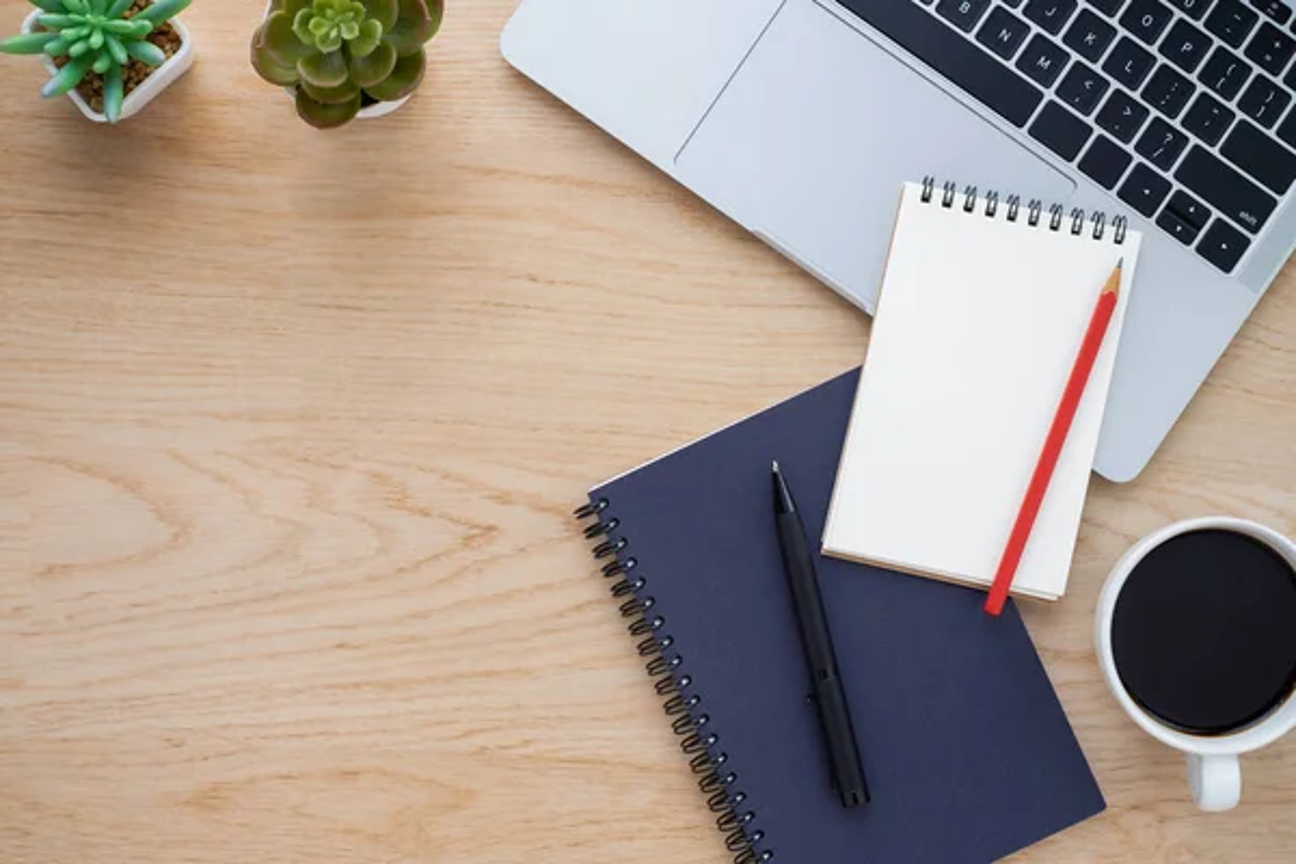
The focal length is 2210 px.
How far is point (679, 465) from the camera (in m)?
0.922
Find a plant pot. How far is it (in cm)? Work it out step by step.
Location: (368, 111)
Edge pixels: (284, 91), (402, 106)
Apparent size = √((402 − 284)² + (106 − 91)²) = 119 px
Real size ≈ 4.9 cm
Distance = focal length × real size ÷ apparent size = 2210 × 4.9 ÷ 119 = 91.0 cm
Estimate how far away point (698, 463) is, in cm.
92.2
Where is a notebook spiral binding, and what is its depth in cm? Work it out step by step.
Location: (1031, 210)
Edge pixels: (923, 189), (1128, 230)
Apparent size = √((1128 − 923)² + (230 − 189)²) = 209 px
Real size ≈ 8.6 cm
Distance = focal length × real size ÷ apparent size = 2210 × 8.6 ÷ 209 = 90.9 cm
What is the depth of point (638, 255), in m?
0.932
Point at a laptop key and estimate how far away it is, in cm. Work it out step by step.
Location: (1225, 189)
Edge pixels: (1184, 160), (1269, 219)
Apparent size = √((1269 − 1184)² + (219 − 160)²) = 103 px
Real size ≈ 4.2 cm
Distance = focal length × real size ÷ apparent size = 2210 × 4.2 ÷ 103 = 90.1 cm
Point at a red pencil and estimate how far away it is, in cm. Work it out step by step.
Location: (1055, 441)
Edge pixels: (994, 614), (1119, 264)
Apparent size = √((1119 − 994)² + (614 − 264)²) = 372 px
Real size ≈ 15.2 cm
Distance = focal length × real size ÷ apparent size = 2210 × 15.2 ÷ 372 = 90.3 cm
